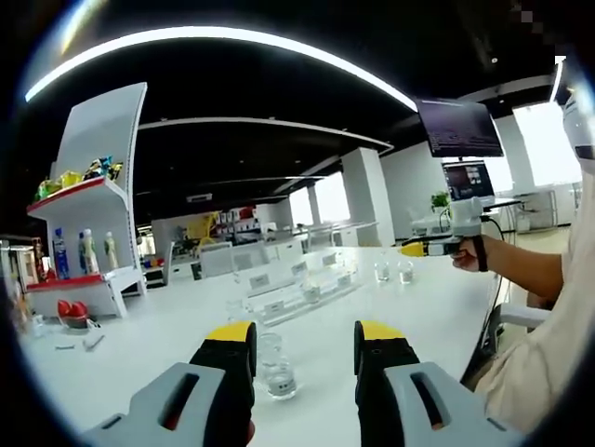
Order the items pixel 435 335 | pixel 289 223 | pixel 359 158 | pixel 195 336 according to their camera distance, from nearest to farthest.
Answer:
pixel 435 335
pixel 195 336
pixel 359 158
pixel 289 223

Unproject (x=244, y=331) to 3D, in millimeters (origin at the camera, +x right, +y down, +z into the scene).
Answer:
(-32, 56, 92)

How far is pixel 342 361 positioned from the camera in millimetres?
248

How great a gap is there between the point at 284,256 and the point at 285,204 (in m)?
3.499

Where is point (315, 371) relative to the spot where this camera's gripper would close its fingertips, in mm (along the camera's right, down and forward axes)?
(20, 164, 112)

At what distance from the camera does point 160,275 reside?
186.7 cm

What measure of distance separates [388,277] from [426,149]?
5.042 meters

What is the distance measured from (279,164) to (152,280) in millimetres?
4051

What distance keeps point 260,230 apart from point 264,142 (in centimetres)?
275.0

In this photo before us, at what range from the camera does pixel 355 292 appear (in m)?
0.526

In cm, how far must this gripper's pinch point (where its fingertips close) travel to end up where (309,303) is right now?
37.9

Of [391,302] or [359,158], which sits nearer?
[391,302]

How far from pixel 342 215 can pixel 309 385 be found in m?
5.353

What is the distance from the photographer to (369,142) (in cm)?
444.0

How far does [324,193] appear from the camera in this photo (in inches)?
222.09

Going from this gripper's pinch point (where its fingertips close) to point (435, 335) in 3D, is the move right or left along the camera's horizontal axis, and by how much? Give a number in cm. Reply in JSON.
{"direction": "right", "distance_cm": 22.0}

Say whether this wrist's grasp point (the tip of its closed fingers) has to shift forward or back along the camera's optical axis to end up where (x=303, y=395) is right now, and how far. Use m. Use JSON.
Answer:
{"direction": "forward", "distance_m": 0.062}

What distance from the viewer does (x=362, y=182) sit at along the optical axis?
14.797 ft

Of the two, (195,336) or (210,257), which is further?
(210,257)

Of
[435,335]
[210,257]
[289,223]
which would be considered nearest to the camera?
[435,335]

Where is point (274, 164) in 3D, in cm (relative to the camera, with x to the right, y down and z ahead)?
(-74.6, -159.8, 480.2)

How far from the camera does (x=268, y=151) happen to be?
13.308ft

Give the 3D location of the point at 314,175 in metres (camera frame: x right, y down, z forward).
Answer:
(0.311, -1.501, 5.591)

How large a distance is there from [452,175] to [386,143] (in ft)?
14.184

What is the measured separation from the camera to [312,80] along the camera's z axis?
2202mm

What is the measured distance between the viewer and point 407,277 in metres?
0.490
